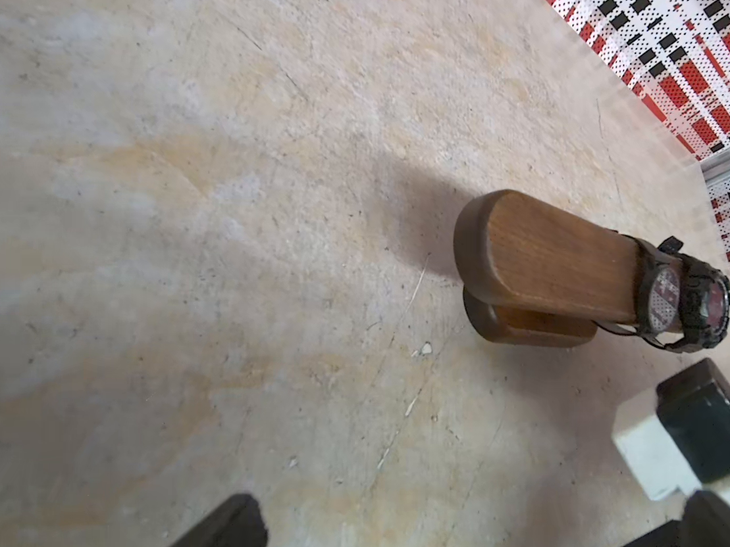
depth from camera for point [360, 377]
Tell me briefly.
223 millimetres.
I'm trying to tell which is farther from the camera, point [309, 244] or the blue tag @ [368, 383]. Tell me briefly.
I can't find the blue tag in this picture.
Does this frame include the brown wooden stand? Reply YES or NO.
YES
